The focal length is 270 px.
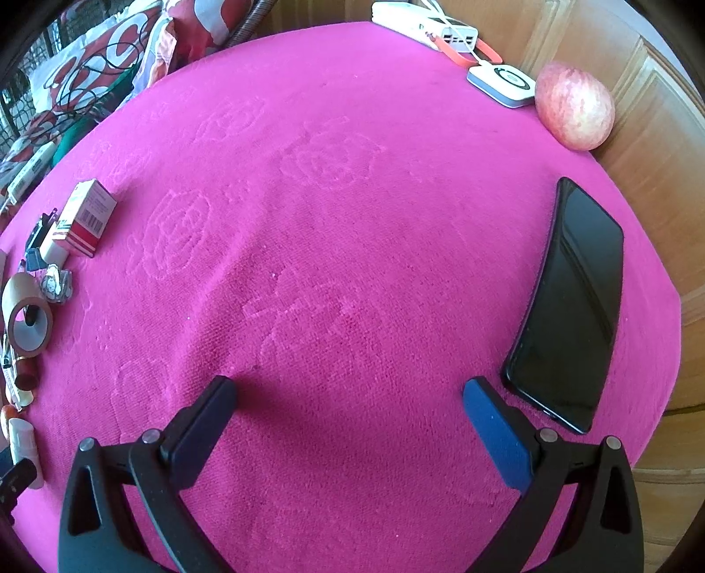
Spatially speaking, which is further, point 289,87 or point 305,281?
point 289,87

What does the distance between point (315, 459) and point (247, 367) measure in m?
0.08

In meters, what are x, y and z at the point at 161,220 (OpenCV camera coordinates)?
(-0.190, -0.078, 0.219)

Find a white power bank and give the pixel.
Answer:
(422, 21)

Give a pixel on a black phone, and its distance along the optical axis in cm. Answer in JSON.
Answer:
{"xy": [573, 308], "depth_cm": 18.0}

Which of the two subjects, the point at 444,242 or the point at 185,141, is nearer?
the point at 444,242

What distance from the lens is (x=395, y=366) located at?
0.600 feet

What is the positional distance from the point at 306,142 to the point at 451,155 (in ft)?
0.49

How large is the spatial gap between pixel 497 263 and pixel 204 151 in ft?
1.05

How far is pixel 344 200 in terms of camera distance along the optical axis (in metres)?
0.22

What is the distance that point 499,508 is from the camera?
0.15m

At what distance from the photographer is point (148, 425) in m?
0.17

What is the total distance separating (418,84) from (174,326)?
1.347 ft

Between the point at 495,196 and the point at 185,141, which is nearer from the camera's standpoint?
the point at 495,196

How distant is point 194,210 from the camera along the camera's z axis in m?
0.22

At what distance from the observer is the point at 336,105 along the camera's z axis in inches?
10.28

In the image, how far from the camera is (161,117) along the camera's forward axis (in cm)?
27.2

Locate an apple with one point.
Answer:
(573,106)

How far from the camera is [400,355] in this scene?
185 millimetres

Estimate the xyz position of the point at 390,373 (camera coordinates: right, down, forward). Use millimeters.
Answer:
(28, 53, 182)
